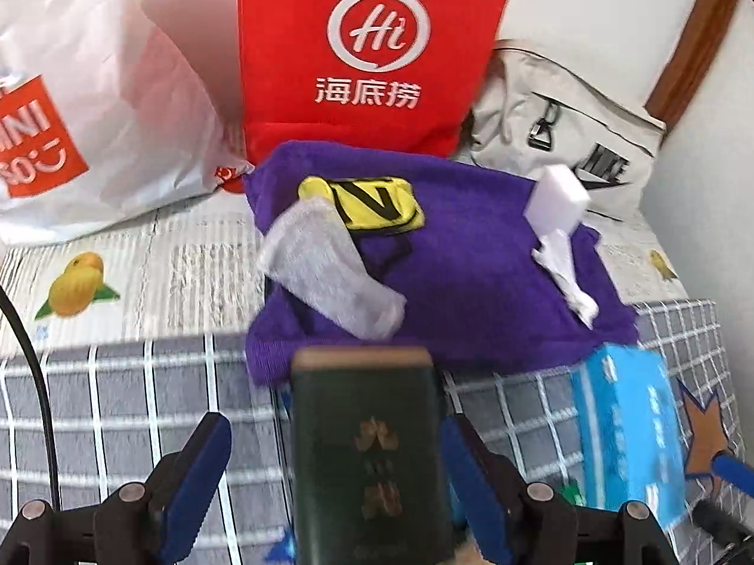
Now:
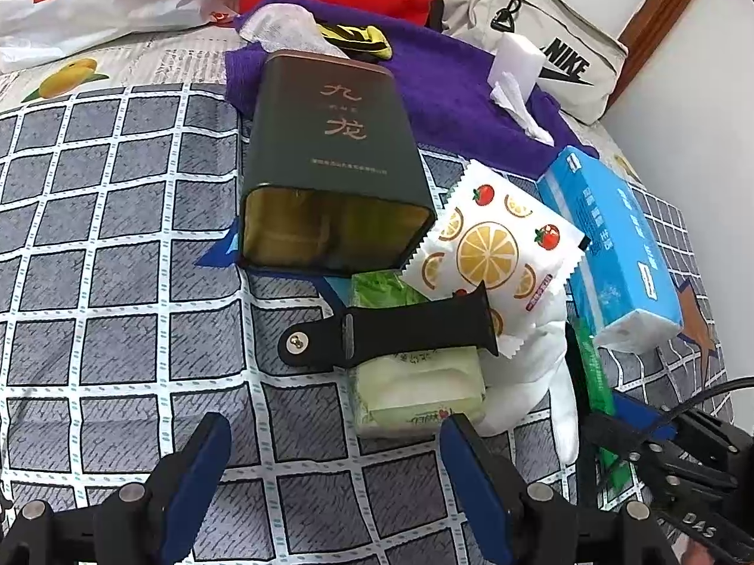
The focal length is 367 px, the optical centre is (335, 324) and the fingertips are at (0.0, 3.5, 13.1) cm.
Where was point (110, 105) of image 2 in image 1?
[135, 377]
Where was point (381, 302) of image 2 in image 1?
out of view
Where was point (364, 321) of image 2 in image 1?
out of view
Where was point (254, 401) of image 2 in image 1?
out of view
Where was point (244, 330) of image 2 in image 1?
out of view
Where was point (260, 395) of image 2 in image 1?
out of view
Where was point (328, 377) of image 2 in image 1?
out of view
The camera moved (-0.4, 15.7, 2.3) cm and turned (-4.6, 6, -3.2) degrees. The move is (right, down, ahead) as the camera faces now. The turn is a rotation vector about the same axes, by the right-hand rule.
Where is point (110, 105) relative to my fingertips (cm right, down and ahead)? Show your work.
Same point in image 1: (135, 377)
Lens distortion: too large to triangulate
Depth by eye ~ 18.0 cm
Right of the camera ~ -15.2 cm
Down from the camera ~ -14.8 cm
Offset = (right, down, depth) - fingertips = (-15.2, -14.8, 18.0) - (0.0, 3.5, 13.1) = (-15.2, -18.3, 4.9) cm
Would the fingertips close on that exact spot? no
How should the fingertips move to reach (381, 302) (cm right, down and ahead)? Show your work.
Same point in image 1: out of view, so can't triangulate
Depth by eye ~ 16.3 cm
Right of the camera = (x - centre x) * depth / focal length = (381 - 335) * 16.3 / 367 = 2.0 cm
Down from the camera = (y - centre y) * depth / focal length = (302 - 324) * 16.3 / 367 = -1.0 cm
Offset = (right, down, depth) - fingertips = (2.0, -1.0, 16.3) - (0.0, 3.5, 13.1) = (2.0, -4.5, 3.2) cm
Would the fingertips close on that exact spot? no
